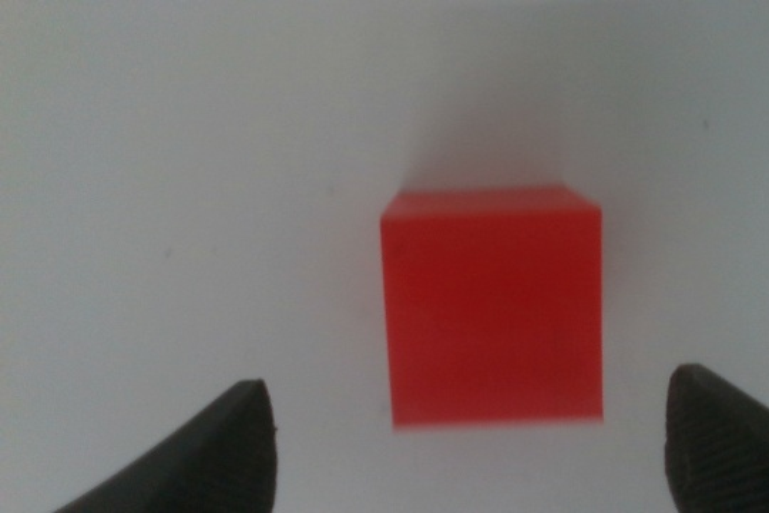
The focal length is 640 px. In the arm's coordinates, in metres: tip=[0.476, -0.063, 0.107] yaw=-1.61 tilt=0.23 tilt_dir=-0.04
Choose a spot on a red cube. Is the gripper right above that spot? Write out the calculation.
Red cube: at (494, 309)
Going straight down, the gripper lands at: (478, 369)
Gap right in the picture: about 0.003 m
Gap up in the picture: about 0.014 m
Picture right, in the arm's axes = (cos(yaw), sin(yaw)) = (cos(-1.61), sin(-1.61)) = (-0.039, -0.999)
Picture up, in the arm's axes = (-sin(yaw), cos(yaw)) = (0.999, -0.039)
Move = gap right * picture right + gap up * picture up = 0.003 * (-0.039, -0.999) + 0.014 * (0.999, -0.039) = (0.014, -0.004) m
Target = tip + move = (0.476, -0.063) + (0.014, -0.004) = (0.490, -0.067) m
Length of the move = sqrt(0.014^2 + (-0.004)^2) = 0.015 m
Lined up (within 0.02 m)? 0.015 < 0.02, so yes
